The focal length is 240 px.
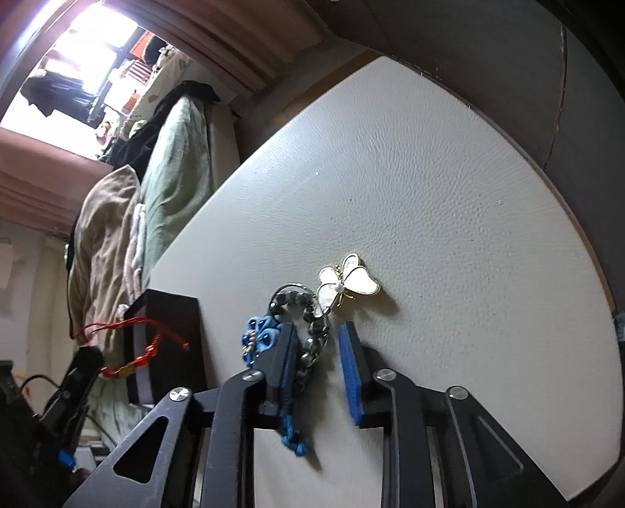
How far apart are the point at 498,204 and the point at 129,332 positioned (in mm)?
360

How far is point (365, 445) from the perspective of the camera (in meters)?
0.11

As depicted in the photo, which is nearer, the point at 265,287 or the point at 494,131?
the point at 494,131

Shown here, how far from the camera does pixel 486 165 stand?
3.84 inches

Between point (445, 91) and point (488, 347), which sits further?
point (445, 91)

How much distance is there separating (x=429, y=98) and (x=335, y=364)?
186 millimetres

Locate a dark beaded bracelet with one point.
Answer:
(309, 313)

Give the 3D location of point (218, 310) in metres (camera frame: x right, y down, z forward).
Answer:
(-0.087, 0.037, 0.201)

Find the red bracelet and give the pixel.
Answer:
[144, 352]

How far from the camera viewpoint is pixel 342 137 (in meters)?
0.16

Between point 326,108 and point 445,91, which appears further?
point 326,108

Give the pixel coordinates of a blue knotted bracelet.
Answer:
(260,338)

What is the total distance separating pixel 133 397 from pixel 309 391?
22.6 cm

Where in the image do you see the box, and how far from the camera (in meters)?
(168, 332), 0.183 meters

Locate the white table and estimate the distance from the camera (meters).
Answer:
[430, 176], 0.118 meters

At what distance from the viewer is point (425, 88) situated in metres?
0.12

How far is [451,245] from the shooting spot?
10.6 centimetres

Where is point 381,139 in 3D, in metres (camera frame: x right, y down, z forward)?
(0.044, -0.086, 0.140)

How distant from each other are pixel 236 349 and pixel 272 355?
0.313 feet

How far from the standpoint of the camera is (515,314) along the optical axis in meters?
0.08

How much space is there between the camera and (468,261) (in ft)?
0.33

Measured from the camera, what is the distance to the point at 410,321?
111 mm

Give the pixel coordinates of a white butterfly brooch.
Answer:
[352, 279]
